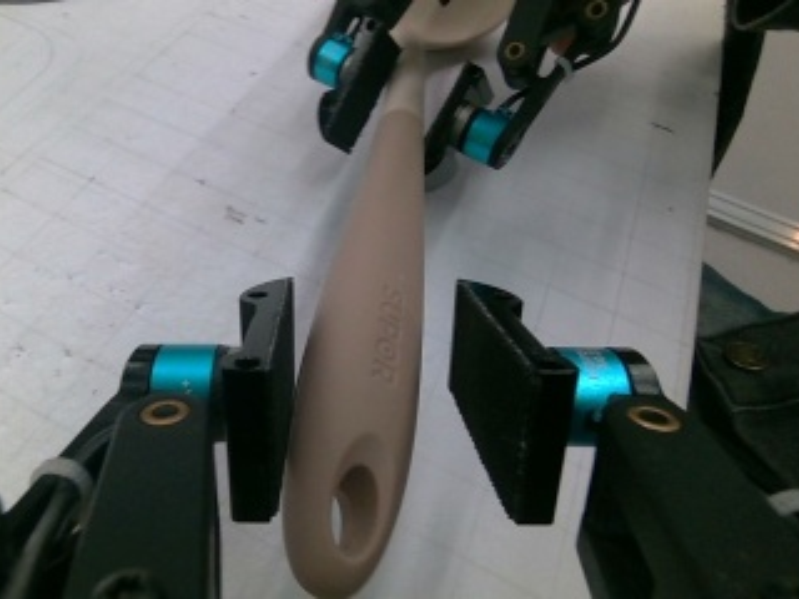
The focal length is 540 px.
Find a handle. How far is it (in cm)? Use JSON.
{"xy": [360, 368], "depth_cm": 8.2}
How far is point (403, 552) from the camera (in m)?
0.14
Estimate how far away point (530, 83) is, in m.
0.17
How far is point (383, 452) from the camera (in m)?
0.08
